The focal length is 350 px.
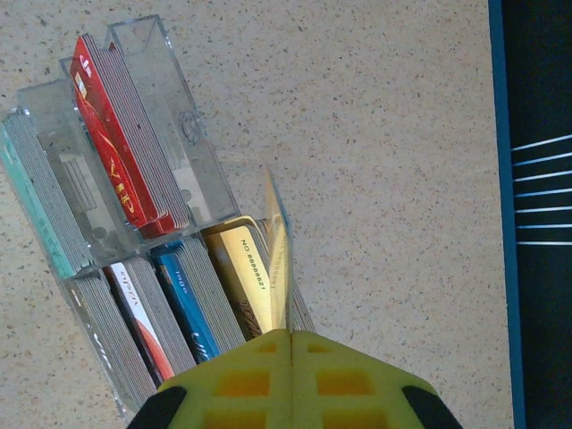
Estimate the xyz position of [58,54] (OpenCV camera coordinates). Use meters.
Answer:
(-0.151, -0.109, 0.229)

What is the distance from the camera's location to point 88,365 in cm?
22.6

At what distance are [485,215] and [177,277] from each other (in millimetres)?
345

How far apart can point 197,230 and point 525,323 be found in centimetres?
41.8

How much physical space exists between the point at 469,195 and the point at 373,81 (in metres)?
0.160

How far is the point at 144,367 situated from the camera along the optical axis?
0.187 m

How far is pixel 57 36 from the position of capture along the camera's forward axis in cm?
23.0

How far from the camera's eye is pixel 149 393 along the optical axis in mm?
187

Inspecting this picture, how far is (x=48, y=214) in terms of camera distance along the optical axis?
0.579ft

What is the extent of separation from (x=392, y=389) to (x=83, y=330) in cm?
22.5

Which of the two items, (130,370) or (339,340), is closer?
(130,370)

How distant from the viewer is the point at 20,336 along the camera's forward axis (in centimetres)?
21.3

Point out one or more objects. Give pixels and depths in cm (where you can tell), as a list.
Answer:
- blue rail [506, 179]: 40.7 cm
- clear plastic tray [152, 54]

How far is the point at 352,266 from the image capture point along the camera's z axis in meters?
0.310

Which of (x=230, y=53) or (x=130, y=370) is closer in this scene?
(x=130, y=370)

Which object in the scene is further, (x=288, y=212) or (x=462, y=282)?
(x=462, y=282)

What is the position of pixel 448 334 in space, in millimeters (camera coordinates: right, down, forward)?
(162, 117, 350)

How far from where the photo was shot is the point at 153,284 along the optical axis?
0.569 ft
